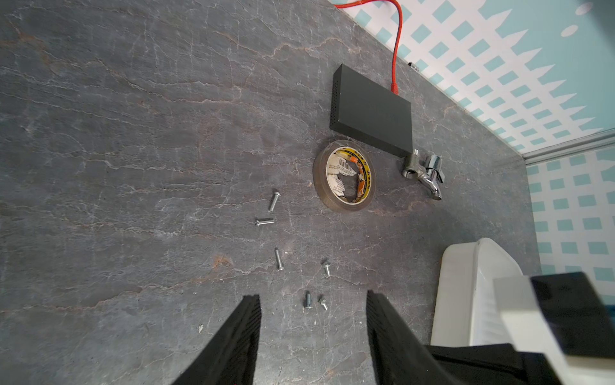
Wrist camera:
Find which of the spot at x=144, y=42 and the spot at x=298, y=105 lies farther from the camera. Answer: spot at x=298, y=105
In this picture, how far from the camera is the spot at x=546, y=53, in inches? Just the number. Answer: 17.6
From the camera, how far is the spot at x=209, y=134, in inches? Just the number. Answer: 9.8
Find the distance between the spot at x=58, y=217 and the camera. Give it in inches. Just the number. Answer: 7.1
